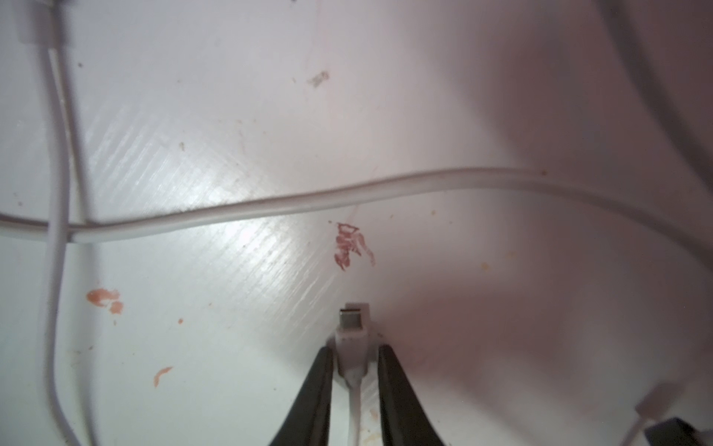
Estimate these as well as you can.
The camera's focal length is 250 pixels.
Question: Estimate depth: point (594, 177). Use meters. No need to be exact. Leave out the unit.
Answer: 0.08

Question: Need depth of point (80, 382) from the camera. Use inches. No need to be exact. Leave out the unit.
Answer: 4

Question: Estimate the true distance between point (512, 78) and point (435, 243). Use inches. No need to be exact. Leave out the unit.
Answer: 2

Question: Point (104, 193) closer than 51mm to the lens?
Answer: No

